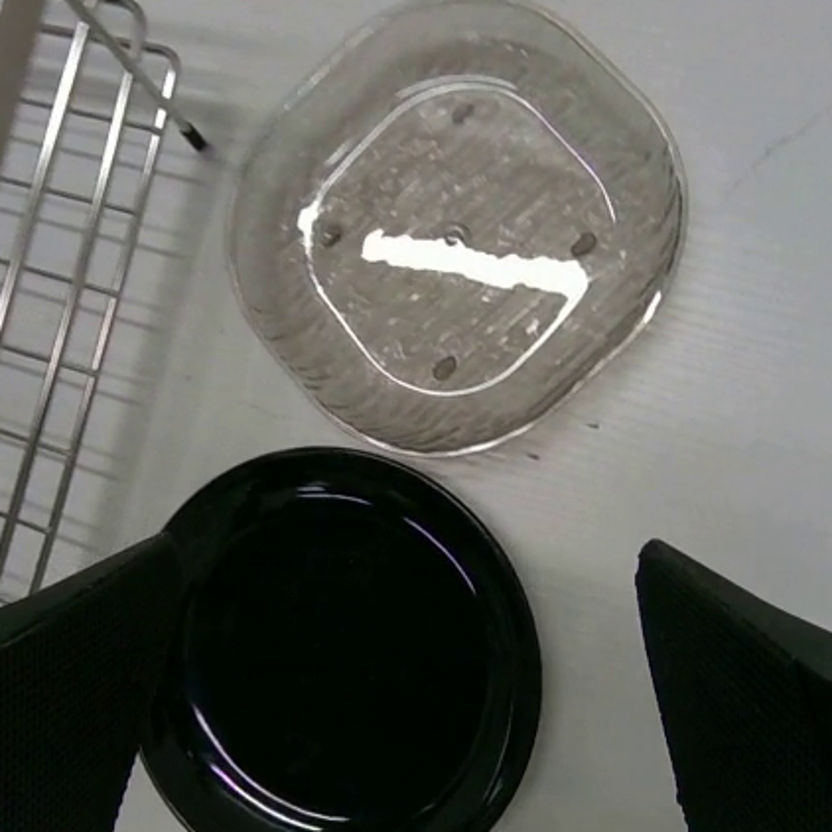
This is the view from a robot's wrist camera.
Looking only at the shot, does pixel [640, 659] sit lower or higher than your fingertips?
Lower.
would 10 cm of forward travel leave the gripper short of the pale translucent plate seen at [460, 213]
Yes.
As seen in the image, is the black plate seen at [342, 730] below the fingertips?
Yes.
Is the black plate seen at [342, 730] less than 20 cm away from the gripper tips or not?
Yes.
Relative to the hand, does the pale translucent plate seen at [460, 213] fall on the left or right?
Right.
